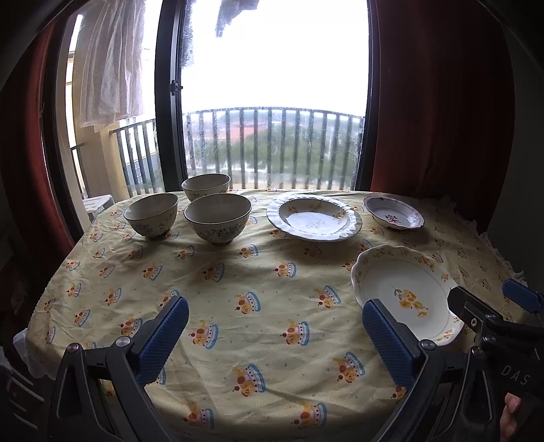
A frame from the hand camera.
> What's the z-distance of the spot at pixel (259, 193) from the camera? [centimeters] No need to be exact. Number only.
60
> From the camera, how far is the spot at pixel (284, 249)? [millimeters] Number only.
385
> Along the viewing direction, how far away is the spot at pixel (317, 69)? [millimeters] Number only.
564
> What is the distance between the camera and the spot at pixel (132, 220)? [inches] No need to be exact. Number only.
13
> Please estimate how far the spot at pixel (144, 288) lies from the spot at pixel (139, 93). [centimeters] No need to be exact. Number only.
145
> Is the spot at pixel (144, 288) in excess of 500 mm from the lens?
No.
